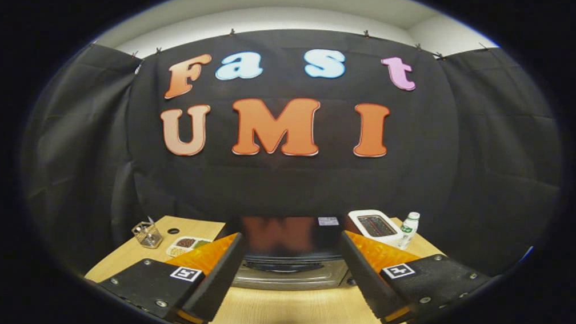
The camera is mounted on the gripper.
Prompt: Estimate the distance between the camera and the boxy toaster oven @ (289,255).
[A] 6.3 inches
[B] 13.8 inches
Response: [B] 13.8 inches

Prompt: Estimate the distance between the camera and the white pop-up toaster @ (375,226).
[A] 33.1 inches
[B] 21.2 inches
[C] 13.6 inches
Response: [B] 21.2 inches

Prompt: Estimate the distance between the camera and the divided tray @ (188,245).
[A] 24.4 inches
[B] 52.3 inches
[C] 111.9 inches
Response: [A] 24.4 inches

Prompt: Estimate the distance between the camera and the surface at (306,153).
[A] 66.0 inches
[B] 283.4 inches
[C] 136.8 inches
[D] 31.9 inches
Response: [D] 31.9 inches

